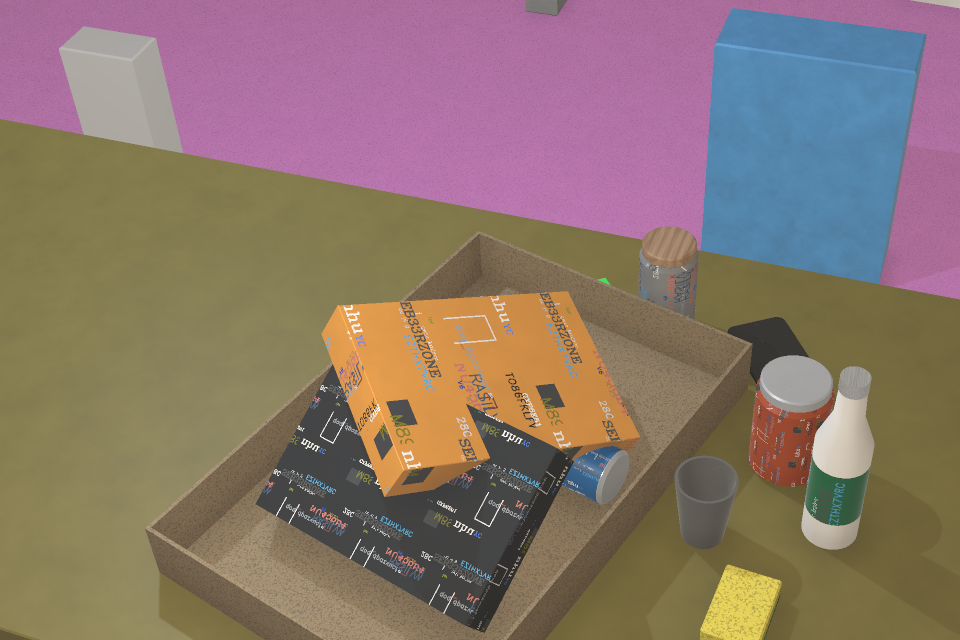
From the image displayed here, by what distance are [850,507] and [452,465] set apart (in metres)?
0.420

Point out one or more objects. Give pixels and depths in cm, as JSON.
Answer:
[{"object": "box", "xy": [423, 531], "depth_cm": 144.6}]

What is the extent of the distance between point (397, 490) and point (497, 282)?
1.641 feet

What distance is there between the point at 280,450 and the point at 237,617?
0.229 meters

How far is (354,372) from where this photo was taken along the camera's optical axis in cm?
146.4

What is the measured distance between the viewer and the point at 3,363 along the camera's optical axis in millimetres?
1797

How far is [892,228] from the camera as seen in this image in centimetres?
321.9

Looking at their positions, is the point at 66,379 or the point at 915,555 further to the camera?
the point at 66,379

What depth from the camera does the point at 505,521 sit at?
4.649 ft

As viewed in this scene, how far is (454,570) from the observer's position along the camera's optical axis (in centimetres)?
141.9

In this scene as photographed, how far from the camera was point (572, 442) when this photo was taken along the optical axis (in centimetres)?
150.9

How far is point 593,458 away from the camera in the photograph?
1.530 metres

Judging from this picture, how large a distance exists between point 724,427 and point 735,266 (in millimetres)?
298

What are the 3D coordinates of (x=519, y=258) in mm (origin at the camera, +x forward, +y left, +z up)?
(1802, -51, 79)

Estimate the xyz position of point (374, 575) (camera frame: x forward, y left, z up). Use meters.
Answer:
(1.507, 0.114, -0.276)

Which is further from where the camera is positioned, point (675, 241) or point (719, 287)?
point (719, 287)

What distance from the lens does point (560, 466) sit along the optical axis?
1445 millimetres

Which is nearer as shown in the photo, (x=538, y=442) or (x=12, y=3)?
(x=538, y=442)
